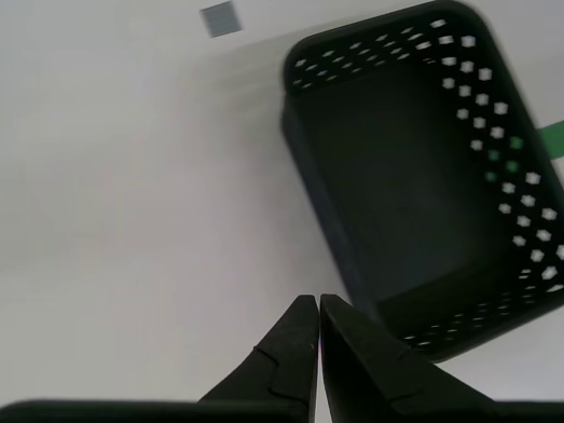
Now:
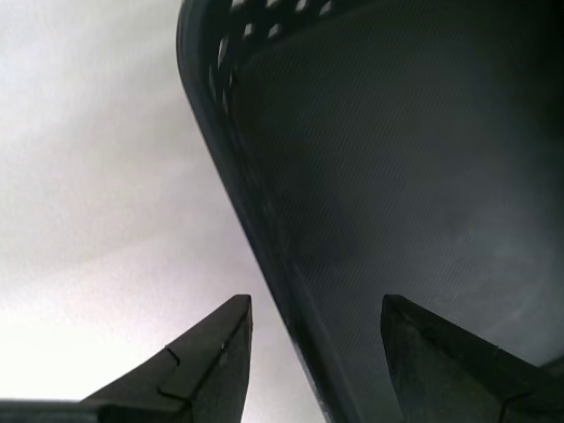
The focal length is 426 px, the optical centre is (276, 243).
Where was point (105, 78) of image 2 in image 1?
[216, 103]
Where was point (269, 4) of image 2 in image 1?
[308, 69]
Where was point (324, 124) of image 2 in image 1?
[329, 133]
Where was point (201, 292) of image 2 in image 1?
[261, 217]
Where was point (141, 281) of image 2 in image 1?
[228, 208]
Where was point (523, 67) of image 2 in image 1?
[427, 113]
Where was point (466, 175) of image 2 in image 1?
[403, 163]
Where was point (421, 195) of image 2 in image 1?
[380, 172]
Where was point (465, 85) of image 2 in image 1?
[399, 119]
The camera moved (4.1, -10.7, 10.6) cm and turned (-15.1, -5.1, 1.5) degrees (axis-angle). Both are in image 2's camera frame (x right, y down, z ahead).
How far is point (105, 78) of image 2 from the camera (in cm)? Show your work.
In image 1: (216, 103)
Lens distortion: small
Corrected for the turn = (216, 103) rotated by (15.1, 5.1, -1.5) degrees = (243, -33)
Shift in x = 243 - 105 = 138 px
Pixels from centre = 243 - 276 = -33 px
Depth = (focal length * move right - pixels from centre * move ahead) / shift = (426 * 4.1 - (-33) * 10.6) / 138 = (1746.6 - (-349.8)) / 138 = 2096.4 / 138 = 15.2 cm
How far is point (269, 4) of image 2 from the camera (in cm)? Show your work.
In image 1: (308, 69)
Lens distortion: small
Corrected for the turn = (308, 69) rotated by (15.1, 5.1, -1.5) degrees = (348, -86)
Shift in y = -86 - 4 = -90 px
Pixels from centre = -86 - 243 = -329 px
Depth = (focal length * move down - pixels from centre * move ahead) / shift = (426 * (-10.7) - (-329) * 10.6) / (-90) = (-4558.2 - (-3487.4)) / (-90) = -1070.8 / (-90) = 11.9 cm
